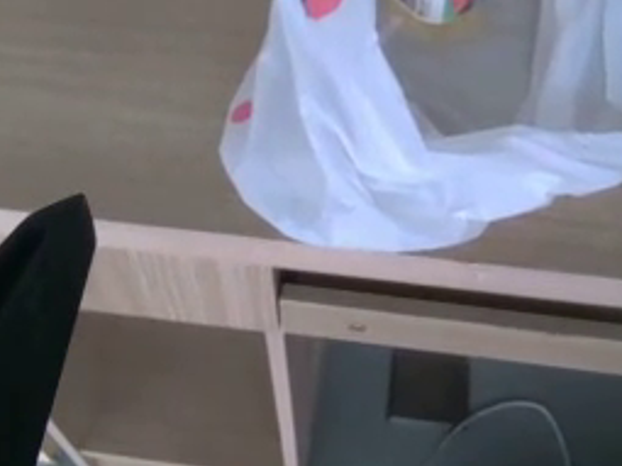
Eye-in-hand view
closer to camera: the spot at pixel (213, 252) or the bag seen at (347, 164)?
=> bag seen at (347, 164)
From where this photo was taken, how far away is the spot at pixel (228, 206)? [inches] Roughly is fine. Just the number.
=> 19
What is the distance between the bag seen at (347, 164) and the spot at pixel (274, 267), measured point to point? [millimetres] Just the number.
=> 153
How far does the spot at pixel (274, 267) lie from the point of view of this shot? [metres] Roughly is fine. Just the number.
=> 0.53
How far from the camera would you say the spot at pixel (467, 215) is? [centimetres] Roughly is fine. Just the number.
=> 41
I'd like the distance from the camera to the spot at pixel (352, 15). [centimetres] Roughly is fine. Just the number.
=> 38
